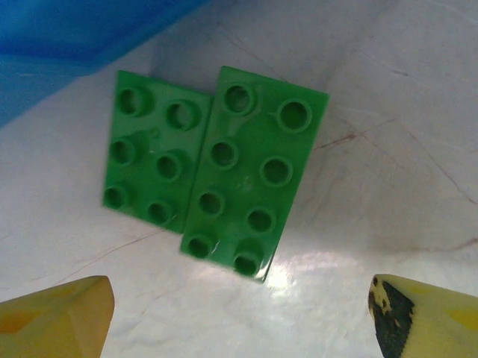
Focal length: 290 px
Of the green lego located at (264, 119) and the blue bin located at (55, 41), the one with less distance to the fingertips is the green lego.
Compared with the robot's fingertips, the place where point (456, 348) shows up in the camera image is lower.
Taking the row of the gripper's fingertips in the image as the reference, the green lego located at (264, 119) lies above it.
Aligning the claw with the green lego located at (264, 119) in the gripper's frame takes 0.007 m to the right and 0.051 m up.
